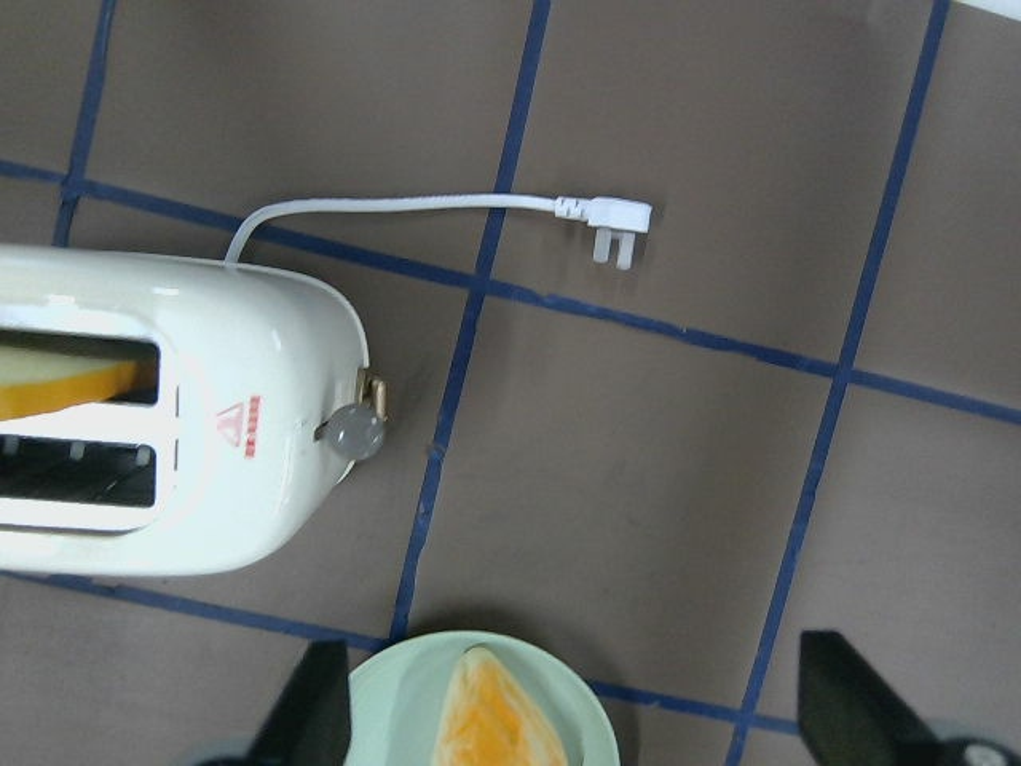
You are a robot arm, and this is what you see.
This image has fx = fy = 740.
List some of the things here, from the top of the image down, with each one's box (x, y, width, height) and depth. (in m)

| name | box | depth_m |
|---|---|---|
| white toaster | [0, 246, 384, 330] | 0.292 |
| bread slice | [0, 332, 158, 88] | 0.261 |
| light green plate | [345, 632, 274, 134] | 0.464 |
| bread slice | [431, 646, 137, 120] | 0.437 |

